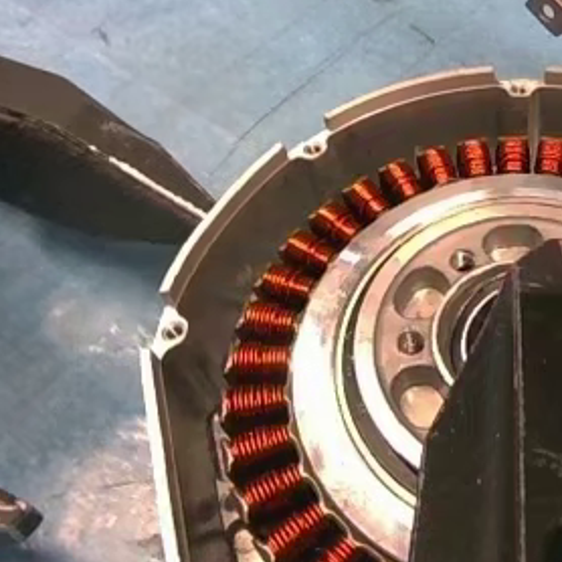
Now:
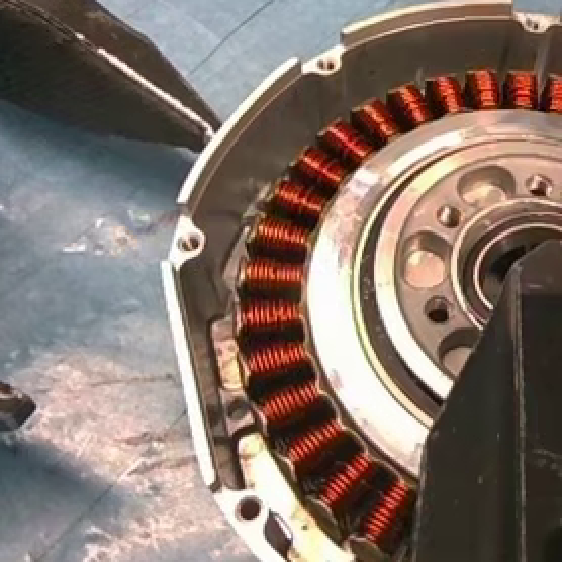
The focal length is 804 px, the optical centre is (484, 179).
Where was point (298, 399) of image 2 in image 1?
[279, 483]
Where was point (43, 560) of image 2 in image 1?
out of view
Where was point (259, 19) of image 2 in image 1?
[273, 116]
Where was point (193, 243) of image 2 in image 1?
[177, 331]
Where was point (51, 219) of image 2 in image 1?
[74, 324]
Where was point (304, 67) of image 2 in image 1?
[290, 153]
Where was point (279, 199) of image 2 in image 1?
[267, 283]
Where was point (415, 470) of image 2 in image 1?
[398, 551]
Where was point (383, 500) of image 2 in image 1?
out of view
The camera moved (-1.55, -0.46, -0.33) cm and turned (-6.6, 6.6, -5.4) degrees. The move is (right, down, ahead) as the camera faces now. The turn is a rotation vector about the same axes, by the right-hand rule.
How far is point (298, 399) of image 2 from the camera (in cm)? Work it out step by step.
In image 1: (279, 483)
Lens distortion: small
Corrected for the turn = (279, 483) rotated by (6.6, -6.6, 5.4) degrees = (162, 366)
Shift in x = 162 − 298 = -136 px
Pixels from centre = 162 − 484 = -322 px
Depth = (focal length × move right − pixels from centre × move ahead) / shift = (804 × (-1.55) − (-322) × (-0.33)) / (-136) = (-1246.2 − 106.26) / (-136) = -1352.46 / (-136) = 9.9 cm
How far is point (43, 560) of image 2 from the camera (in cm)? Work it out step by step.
In image 1: out of view, so can't triangulate
Estimated depth ≈ 10.9 cm
